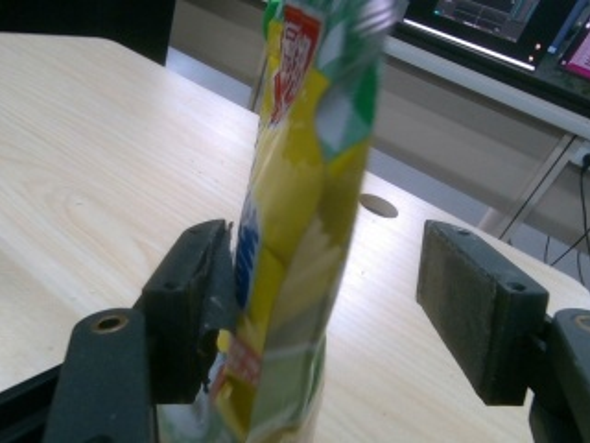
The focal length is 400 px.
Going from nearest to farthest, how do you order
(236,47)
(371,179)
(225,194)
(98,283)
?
1. (98,283)
2. (225,194)
3. (371,179)
4. (236,47)

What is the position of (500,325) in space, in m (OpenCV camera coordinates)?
(0.036, 0.018, 0.071)

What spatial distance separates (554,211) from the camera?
1404mm

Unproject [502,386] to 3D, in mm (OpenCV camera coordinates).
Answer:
(38, 30, 73)

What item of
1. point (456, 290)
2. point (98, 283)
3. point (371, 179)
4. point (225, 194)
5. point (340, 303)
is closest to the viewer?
point (456, 290)

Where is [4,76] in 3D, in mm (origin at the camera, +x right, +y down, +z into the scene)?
(-315, -157, 425)

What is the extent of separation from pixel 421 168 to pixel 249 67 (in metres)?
0.951

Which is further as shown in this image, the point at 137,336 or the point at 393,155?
the point at 393,155

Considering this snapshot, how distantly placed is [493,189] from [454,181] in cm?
13.4

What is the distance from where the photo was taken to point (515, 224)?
146.2 centimetres

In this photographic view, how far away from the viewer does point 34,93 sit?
41.6 centimetres

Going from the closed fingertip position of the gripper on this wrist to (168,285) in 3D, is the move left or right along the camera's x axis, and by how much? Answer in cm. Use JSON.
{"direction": "left", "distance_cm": 2.9}

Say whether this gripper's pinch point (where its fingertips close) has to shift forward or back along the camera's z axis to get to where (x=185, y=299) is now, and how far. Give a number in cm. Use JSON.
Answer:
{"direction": "back", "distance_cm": 4.4}

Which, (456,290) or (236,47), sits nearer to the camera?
(456,290)

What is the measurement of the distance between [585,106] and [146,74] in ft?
4.461

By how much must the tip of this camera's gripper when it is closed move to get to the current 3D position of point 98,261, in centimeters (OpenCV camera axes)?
(-13.4, 1.9, 14.4)

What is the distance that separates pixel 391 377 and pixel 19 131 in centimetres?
36.9

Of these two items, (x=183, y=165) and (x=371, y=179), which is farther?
(x=371, y=179)

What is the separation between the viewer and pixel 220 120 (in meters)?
0.520

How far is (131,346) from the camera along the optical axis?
6.1 centimetres

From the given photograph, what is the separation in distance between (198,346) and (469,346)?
0.174 ft

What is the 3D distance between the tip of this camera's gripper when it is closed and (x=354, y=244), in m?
0.270

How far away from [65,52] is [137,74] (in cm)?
9.9

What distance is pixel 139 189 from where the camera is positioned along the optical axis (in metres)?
0.337

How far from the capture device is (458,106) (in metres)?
1.410

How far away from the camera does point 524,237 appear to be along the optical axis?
1.479 m

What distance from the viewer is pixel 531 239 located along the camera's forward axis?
4.814 ft
